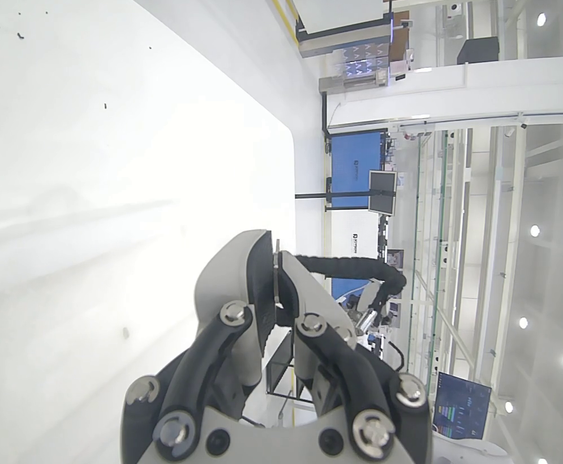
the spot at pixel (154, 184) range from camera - 1 ft
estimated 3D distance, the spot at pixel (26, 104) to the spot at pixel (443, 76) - 16 ft
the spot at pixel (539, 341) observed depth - 15 ft
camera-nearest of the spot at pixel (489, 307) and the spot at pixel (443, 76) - The spot at pixel (443, 76)
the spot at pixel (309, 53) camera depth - 11 ft
